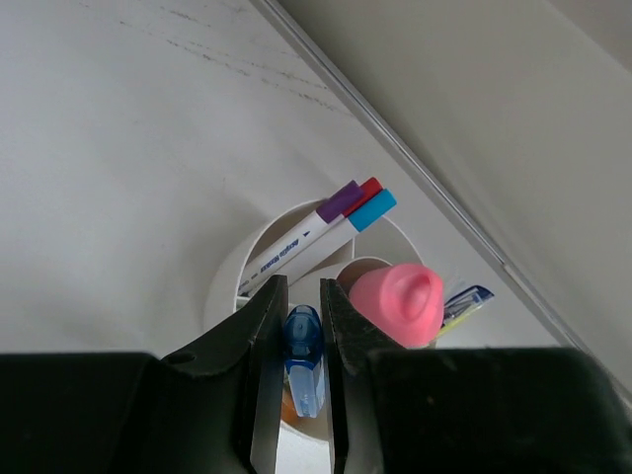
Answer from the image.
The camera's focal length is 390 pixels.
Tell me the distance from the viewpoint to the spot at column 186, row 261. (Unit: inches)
11.3 in
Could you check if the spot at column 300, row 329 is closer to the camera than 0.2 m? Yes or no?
Yes
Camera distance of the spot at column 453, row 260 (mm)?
431 mm
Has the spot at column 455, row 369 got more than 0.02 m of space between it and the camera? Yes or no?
Yes
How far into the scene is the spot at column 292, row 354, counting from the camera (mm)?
121 mm
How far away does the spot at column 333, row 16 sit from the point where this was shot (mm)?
408 mm
